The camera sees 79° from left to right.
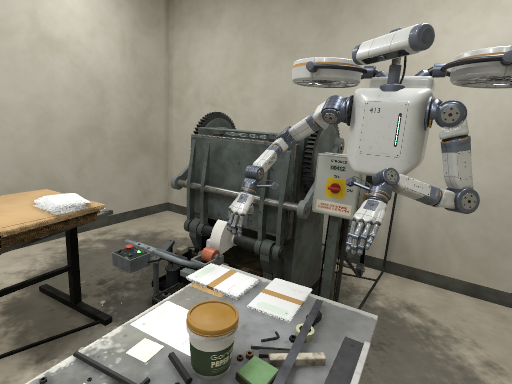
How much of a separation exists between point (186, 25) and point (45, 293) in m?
3.19

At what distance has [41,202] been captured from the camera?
1609mm

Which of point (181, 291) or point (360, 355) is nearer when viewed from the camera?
point (360, 355)

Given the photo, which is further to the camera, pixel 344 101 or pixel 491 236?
pixel 491 236

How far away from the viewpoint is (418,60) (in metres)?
2.53

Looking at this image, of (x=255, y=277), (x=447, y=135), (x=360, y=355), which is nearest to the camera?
(x=360, y=355)

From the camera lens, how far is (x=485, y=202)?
2.43 m

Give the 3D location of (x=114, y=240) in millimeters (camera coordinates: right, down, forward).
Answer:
(-1472, 504, 3241)

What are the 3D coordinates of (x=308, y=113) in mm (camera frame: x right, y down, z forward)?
(521, -779, 3092)

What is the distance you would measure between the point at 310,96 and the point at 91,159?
2.40 m

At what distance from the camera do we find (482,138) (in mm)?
2382

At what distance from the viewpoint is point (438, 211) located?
2.61 m

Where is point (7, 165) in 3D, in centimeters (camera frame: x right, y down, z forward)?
(-217.1, -23.2, 272.2)

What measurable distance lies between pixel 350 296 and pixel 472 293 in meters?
1.04

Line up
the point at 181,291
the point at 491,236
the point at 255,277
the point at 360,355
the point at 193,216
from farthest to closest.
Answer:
the point at 491,236 > the point at 193,216 > the point at 255,277 > the point at 181,291 > the point at 360,355

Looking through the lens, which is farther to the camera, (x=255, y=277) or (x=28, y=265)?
(x=28, y=265)

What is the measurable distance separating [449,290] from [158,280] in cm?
239.9

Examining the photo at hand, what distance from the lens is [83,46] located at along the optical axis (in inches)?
121.50

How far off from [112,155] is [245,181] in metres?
2.86

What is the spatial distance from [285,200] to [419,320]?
53.27 inches

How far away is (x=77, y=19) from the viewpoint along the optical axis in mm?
2998

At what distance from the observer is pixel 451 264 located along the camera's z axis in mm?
2620

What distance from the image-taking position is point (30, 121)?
9.227ft
